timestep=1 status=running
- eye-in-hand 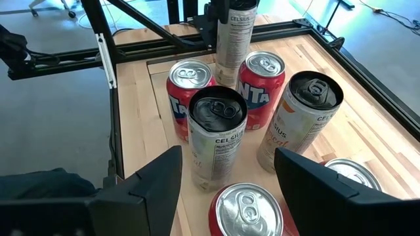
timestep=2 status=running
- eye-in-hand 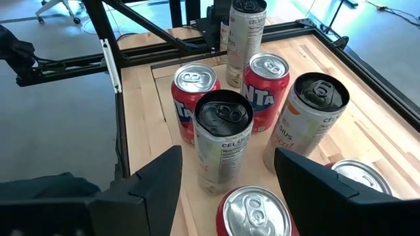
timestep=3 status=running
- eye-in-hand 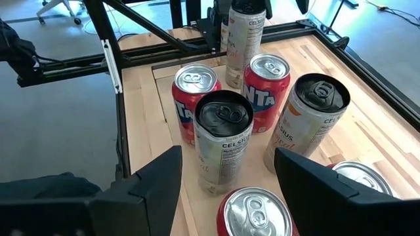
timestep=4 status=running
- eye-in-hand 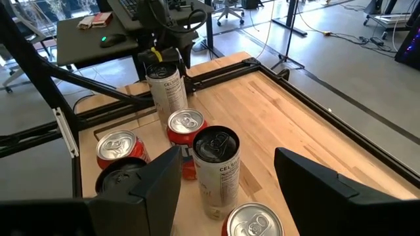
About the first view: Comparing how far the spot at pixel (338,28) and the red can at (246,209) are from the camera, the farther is the spot at pixel (338,28).
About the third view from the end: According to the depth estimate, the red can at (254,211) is 0.6ft from the camera.
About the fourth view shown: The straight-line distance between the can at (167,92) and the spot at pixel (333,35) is 11.9ft.
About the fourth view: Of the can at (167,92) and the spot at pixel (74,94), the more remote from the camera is the spot at pixel (74,94).
